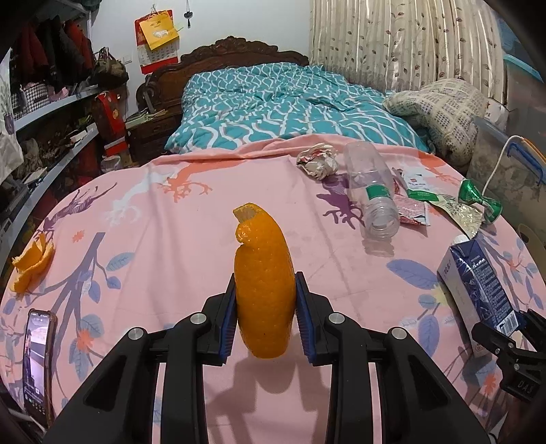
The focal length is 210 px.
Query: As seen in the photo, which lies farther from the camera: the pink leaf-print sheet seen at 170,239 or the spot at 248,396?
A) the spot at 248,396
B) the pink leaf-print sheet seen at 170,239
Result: B)
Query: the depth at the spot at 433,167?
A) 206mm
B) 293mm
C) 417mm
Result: C)
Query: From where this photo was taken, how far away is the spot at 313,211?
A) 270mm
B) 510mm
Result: A)
